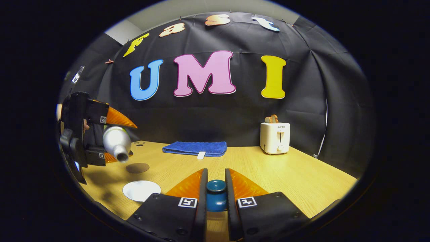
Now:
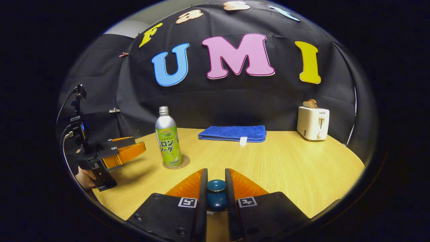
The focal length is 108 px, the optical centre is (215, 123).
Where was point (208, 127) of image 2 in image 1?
[174, 142]
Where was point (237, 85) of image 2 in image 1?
[200, 103]
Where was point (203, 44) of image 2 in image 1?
[174, 62]
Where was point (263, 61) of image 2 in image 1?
[225, 79]
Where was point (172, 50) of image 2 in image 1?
[148, 65]
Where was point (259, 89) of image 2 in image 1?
[220, 106]
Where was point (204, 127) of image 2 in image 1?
[169, 142]
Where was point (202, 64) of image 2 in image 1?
[171, 81]
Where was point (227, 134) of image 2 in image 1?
[188, 149]
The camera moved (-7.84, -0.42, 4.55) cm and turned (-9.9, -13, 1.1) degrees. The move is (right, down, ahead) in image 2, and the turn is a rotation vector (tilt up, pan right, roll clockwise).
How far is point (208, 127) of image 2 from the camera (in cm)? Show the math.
In image 1: (174, 142)
Lens distortion: small
Without the rotation = (174, 142) rotated by (9.9, 13, -1.1) degrees = (201, 123)
Parallax in x = 201 − 208 = -7 px, too small to triangulate
Depth ≈ 74.9 cm
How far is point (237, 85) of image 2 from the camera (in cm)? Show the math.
In image 1: (200, 103)
Lens distortion: too large to triangulate
Depth ≈ 56.2 cm
